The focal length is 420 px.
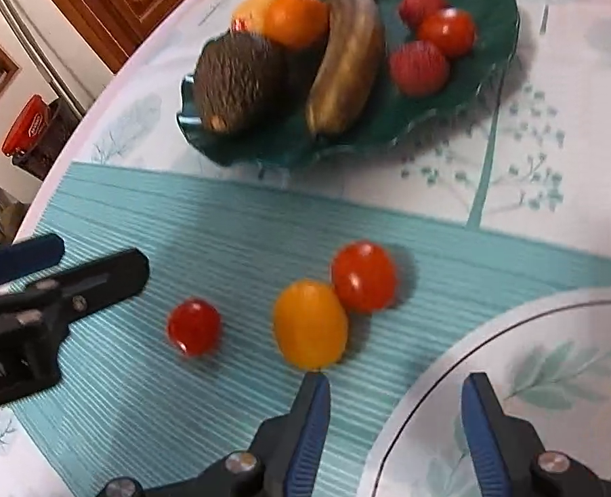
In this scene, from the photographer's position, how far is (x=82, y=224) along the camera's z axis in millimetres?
322

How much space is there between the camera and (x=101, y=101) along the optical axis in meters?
0.439

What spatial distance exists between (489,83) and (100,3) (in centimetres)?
118.8

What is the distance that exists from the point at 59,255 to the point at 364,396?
0.175 m

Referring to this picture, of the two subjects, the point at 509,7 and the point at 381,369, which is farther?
the point at 509,7

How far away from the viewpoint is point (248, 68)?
224mm

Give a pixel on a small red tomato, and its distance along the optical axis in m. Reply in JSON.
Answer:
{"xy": [194, 328], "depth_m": 0.194}

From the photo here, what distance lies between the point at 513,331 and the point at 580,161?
0.096 meters

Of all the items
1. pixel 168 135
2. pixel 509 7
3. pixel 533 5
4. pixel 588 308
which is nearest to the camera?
pixel 588 308

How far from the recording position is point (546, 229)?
0.534 ft

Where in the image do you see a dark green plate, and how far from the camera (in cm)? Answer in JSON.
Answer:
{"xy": [490, 32], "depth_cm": 21.1}

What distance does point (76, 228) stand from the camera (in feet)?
1.062

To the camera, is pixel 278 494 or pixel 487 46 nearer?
pixel 278 494

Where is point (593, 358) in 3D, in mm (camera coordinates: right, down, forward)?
(112, 43, 130)

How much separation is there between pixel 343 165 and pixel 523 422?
0.170 metres

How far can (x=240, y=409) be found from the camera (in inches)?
7.33

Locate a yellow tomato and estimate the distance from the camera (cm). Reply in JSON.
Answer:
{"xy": [311, 325], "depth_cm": 16.1}

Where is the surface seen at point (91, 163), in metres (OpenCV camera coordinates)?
(-0.215, -0.084, 0.366)

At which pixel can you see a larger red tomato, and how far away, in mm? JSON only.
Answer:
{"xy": [364, 276], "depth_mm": 165}

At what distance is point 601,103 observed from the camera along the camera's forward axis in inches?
7.02

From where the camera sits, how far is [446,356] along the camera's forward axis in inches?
6.21
